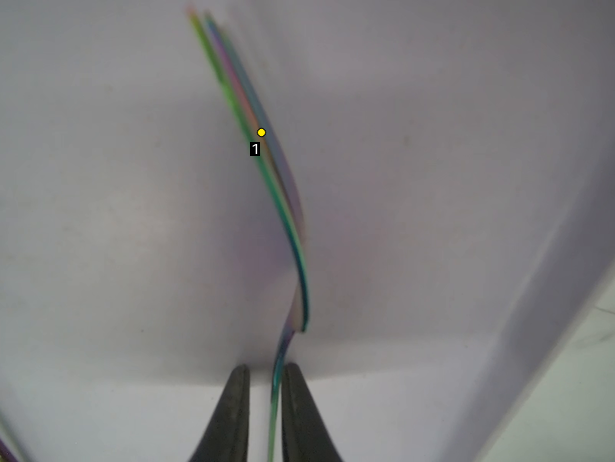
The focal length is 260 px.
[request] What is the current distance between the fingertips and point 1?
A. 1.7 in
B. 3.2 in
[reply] B
